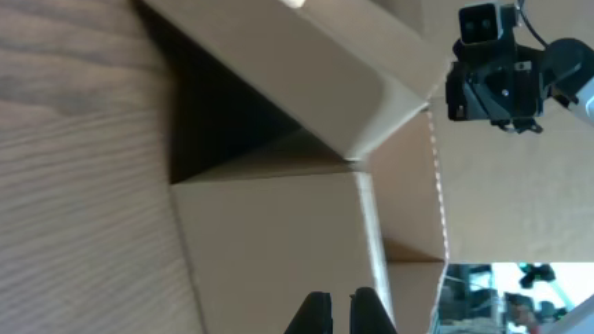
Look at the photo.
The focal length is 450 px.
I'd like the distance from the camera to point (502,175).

about 99.0 cm

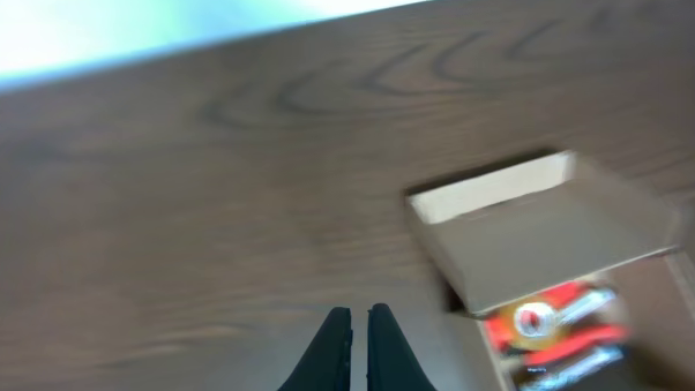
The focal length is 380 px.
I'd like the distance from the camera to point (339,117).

about 46.4 cm

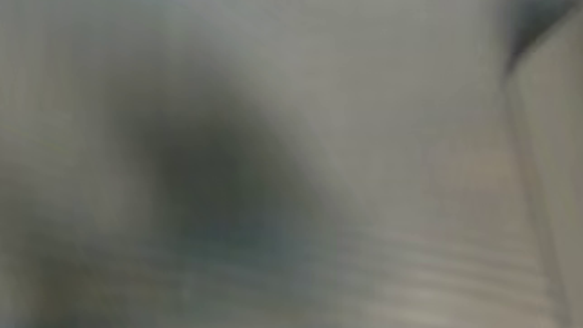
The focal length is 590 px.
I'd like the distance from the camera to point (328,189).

about 26.4 cm

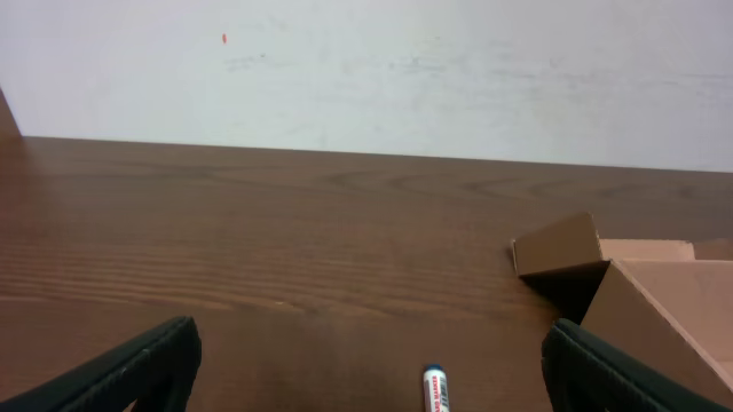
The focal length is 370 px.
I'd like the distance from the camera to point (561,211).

about 49.3 cm

